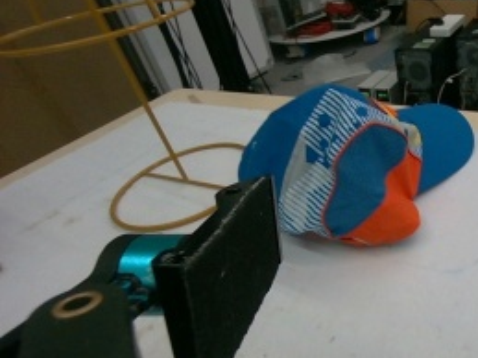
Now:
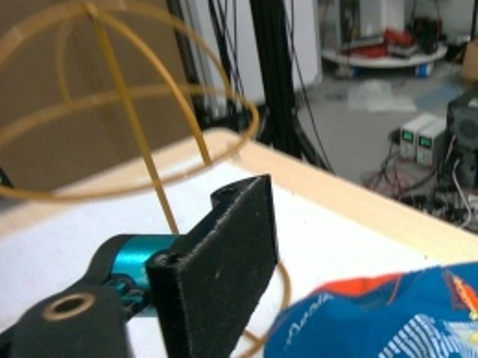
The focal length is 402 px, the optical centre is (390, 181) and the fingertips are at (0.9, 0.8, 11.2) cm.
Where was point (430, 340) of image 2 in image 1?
[342, 100]
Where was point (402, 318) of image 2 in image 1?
[320, 92]
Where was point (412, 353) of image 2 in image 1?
[331, 112]
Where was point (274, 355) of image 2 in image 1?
[247, 153]
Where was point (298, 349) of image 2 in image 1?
[258, 145]
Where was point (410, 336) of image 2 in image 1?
[328, 102]
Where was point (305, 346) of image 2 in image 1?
[262, 139]
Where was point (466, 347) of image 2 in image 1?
[371, 108]
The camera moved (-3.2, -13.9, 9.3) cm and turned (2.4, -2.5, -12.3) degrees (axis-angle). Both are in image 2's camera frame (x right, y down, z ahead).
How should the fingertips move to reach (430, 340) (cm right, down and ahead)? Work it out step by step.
In image 1: (342, 100)
Lens distortion: small
Without the rotation = (342, 100) rotated by (-2.4, 2.5, 12.3) degrees = (376, 111)
Shift in y = 111 - 340 = -229 px
Pixels from centre = 111 - 181 = -70 px
Depth = (focal length * move down - pixels from centre * move ahead) / shift = (402 * (-13.9) - (-70) * 9.3) / (-229) = (-5587.8 - (-651)) / (-229) = -4936.8 / (-229) = 21.6 cm
Right of the camera = (x - centre x) * depth / focal length = (430 - 390) * 21.6 / 402 = 2.1 cm
Down from the camera = (y - centre y) * depth / focal length = (340 - 181) * 21.6 / 402 = 8.5 cm
Offset = (right, down, depth) - fingertips = (2.1, 8.5, 21.6) - (0.9, 0.8, 11.2) = (1.2, 7.7, 10.4) cm
If I closed now, would that point be between the fingertips? no
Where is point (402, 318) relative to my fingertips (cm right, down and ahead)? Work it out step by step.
In image 1: (320, 92)
Lens distortion: small
Without the rotation = (320, 92) rotated by (-2.4, 2.5, 12.3) degrees = (357, 99)
Shift in y = 99 - 318 = -219 px
Pixels from centre = 99 - 181 = -82 px
Depth = (focal length * move down - pixels from centre * move ahead) / shift = (402 * (-13.9) - (-82) * 9.3) / (-219) = (-5587.8 - (-762.6)) / (-219) = -4825.2 / (-219) = 22.0 cm
Right of the camera = (x - centre x) * depth / focal length = (402 - 390) * 22.0 / 402 = 0.7 cm
Down from the camera = (y - centre y) * depth / focal length = (318 - 181) * 22.0 / 402 = 7.5 cm
Offset = (right, down, depth) - fingertips = (0.7, 7.5, 22.0) - (0.9, 0.8, 11.2) = (-0.2, 6.7, 10.8) cm
If I closed now, would that point be between the fingertips? no
